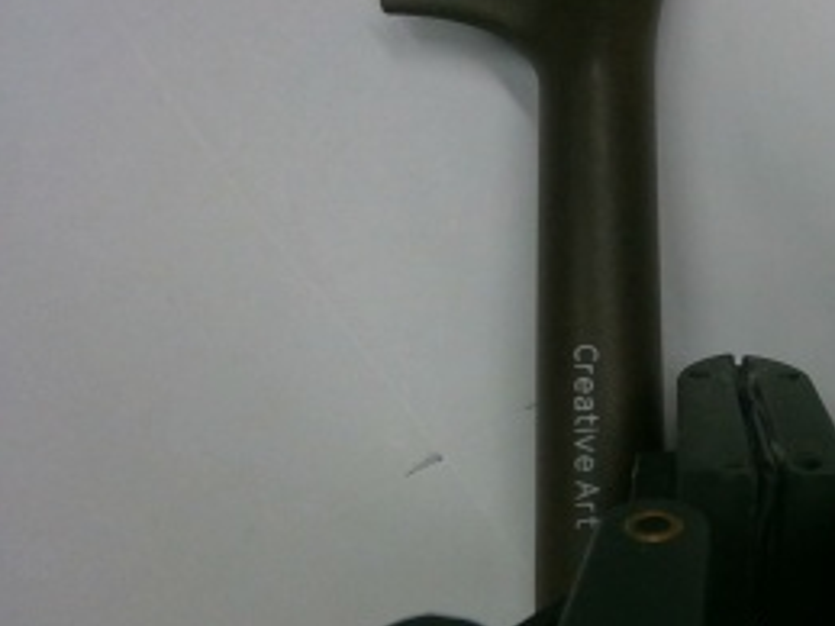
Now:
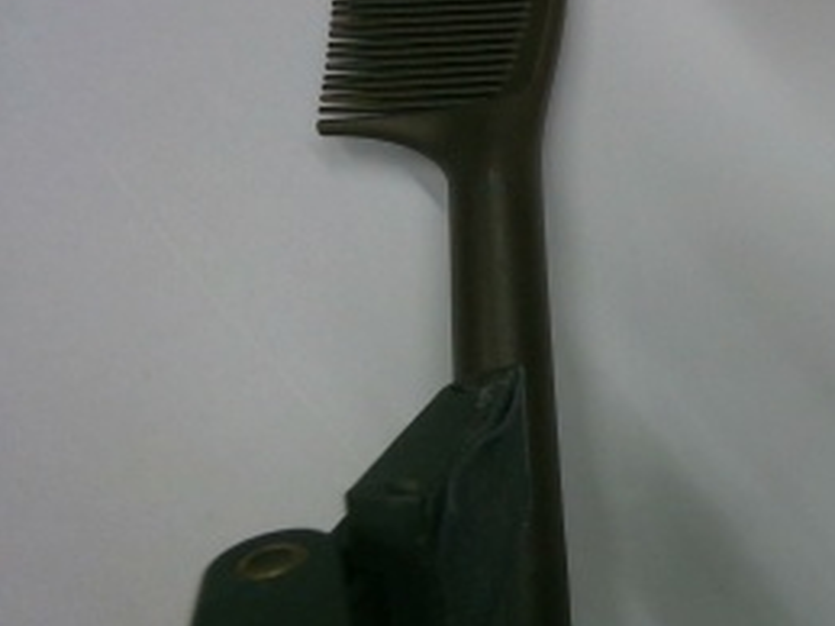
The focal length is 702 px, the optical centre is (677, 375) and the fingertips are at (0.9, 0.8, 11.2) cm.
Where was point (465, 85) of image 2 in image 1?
out of view
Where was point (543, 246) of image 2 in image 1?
[653, 163]
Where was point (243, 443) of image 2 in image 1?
[281, 390]
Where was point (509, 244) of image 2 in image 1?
[614, 156]
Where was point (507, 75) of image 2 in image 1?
out of view
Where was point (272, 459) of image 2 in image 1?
[314, 411]
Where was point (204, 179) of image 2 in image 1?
[244, 62]
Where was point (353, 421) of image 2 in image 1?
[411, 370]
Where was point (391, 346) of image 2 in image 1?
[461, 281]
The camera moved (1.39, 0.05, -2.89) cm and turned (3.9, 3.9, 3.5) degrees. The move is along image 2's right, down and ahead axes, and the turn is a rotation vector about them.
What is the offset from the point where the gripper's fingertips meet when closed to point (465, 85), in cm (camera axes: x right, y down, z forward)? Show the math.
Same point in image 1: out of view, so can't triangulate
Depth by eye ≈ 14.6 cm
Right of the camera = (x - centre x) * depth / focal length = (465 - 677) * 14.6 / 702 = -4.4 cm
Down from the camera = (y - centre y) * depth / focal length = (85 - 375) * 14.6 / 702 = -6.0 cm
From the fingertips = (right, down, depth) - fingertips = (-4.4, -6.0, 14.6) - (0.9, 0.8, 11.2) = (-5.3, -6.8, 3.4) cm
Between the fingers? no
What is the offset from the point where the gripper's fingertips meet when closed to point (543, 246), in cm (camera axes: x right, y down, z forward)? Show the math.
Same point in image 1: (653, 163)
Lens distortion: small
With the camera's turn undone = (653, 163) rotated by (-3.9, -3.9, -3.5) degrees = (595, 216)
Parallax in x = 595 - 543 = 52 px
Pixels from centre = 595 - 677 = -82 px
Depth = (focal length * move right - pixels from centre * move ahead) / parallax = (702 * 1.39 - (-82) * (-2.89)) / 52 = (975.78 - 236.98) / 52 = 738.8 / 52 = 14.2 cm
Right of the camera = (x - centre x) * depth / focal length = (543 - 677) * 14.2 / 702 = -2.7 cm
Down from the camera = (y - centre y) * depth / focal length = (246 - 375) * 14.2 / 702 = -2.6 cm
From the fingertips = (right, down, depth) - fingertips = (-2.7, -2.6, 14.2) - (0.9, 0.8, 11.2) = (-3.6, -3.4, 3.0) cm
Between the fingers? no
